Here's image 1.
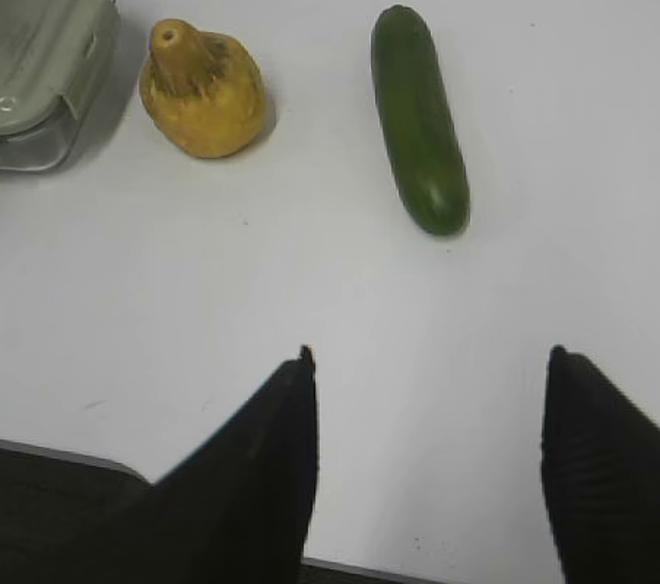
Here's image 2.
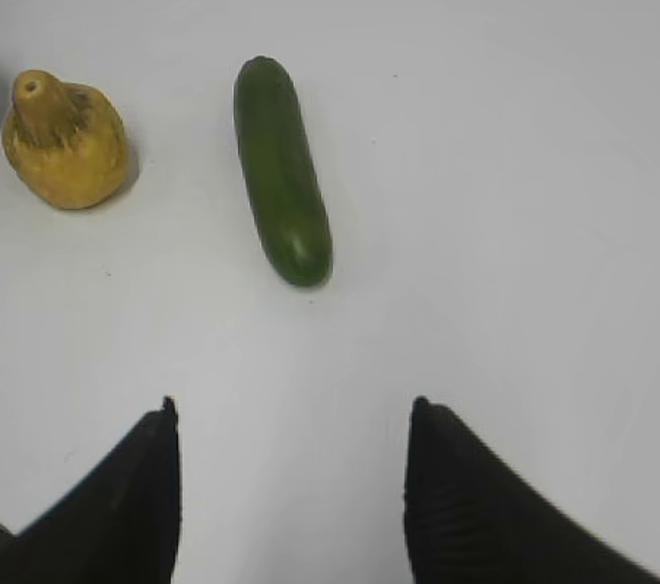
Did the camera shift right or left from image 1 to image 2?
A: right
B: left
A

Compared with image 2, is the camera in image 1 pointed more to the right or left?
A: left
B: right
A

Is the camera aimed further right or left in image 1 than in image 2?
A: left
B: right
A

